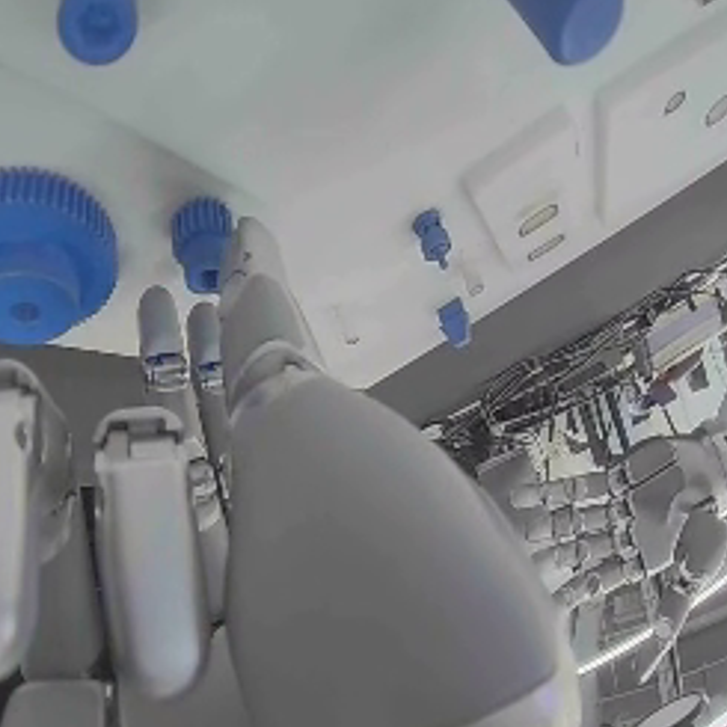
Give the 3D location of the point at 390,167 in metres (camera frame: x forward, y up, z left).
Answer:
(0.143, 0.058, -0.011)

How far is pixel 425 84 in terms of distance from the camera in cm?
11.1

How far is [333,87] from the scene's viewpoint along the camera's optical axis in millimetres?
99

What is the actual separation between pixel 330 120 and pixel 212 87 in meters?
0.039

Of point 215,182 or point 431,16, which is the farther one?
point 215,182

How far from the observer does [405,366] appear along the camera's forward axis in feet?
1.188

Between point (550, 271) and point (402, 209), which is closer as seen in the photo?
point (402, 209)

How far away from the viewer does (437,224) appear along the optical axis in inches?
6.94

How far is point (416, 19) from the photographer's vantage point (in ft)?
0.282

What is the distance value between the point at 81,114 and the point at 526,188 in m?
0.173

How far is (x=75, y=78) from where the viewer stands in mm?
62

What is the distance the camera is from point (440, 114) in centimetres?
12.7

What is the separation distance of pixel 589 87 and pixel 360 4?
0.115 m

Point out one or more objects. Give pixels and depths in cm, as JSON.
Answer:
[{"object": "blue gear", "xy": [19, 247], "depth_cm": 8.5}, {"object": "small blue knob", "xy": [203, 235], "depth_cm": 12.0}]

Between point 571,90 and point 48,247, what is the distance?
0.191m

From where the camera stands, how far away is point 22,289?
8.8 cm

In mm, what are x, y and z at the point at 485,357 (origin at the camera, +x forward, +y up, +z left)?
(452, 6, -140)

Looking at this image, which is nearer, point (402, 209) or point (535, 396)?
point (402, 209)
